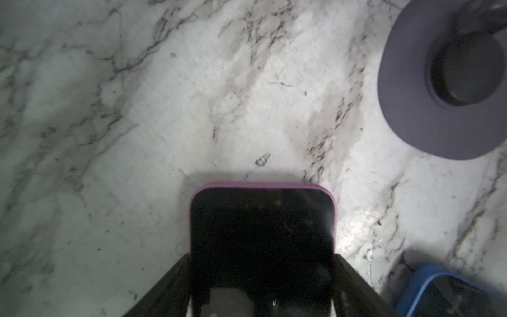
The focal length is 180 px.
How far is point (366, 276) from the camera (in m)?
0.096
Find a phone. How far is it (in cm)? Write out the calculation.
Location: (263, 227)
Endpoints: (190, 250), (333, 250)
Size in the image = 333 - 190 = 143 px
True size ≈ 6.8 cm
Distance = focal length * true size / size in the image = 180 * 6.8 / 143 = 8.6 cm
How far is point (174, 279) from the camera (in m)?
0.075
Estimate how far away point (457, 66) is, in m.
0.087
